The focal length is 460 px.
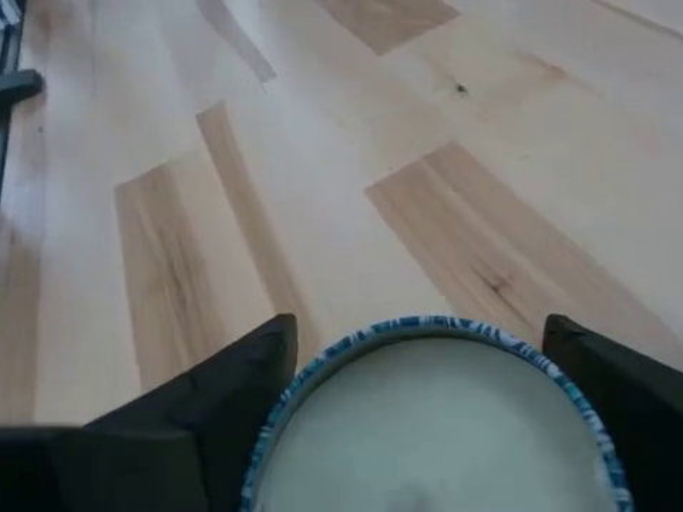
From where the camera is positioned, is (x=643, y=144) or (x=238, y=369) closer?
(x=238, y=369)

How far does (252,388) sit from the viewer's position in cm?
7.8

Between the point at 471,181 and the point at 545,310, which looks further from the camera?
the point at 471,181

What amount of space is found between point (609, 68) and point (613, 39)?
1.6cm

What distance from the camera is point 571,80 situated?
138 millimetres

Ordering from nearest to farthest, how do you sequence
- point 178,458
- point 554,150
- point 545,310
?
point 178,458
point 545,310
point 554,150

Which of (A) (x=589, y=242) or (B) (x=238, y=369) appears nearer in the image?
(B) (x=238, y=369)

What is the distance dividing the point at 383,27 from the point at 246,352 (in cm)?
15.0

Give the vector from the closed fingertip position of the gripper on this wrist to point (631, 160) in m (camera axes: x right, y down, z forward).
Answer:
(0.057, -0.044, 0.007)

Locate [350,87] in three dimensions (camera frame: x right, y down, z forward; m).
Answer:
(0.004, -0.061, 0.167)

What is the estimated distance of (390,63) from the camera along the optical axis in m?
0.168

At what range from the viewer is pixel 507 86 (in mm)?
144

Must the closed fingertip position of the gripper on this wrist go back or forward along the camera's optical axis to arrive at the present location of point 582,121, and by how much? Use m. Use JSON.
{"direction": "forward", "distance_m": 0.019}

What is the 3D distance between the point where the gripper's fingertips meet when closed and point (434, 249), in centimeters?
2.3

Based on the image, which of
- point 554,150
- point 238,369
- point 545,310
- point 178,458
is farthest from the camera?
point 554,150

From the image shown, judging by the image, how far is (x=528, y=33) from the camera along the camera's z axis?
15.6 cm

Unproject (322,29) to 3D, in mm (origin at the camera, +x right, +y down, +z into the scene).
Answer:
(-8, -96, 196)

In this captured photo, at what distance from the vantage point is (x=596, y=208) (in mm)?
110

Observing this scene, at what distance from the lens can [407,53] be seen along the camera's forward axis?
0.552 ft

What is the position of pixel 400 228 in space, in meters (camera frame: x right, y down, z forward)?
(0.016, -0.008, 0.126)

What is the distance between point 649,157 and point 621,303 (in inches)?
1.78

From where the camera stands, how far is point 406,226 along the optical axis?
125mm

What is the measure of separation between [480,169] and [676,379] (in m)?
0.074

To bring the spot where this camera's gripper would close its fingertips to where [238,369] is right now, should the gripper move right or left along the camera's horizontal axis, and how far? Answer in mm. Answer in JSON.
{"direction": "left", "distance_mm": 36}

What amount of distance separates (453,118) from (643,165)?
56 mm

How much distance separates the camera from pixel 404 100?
0.154 meters
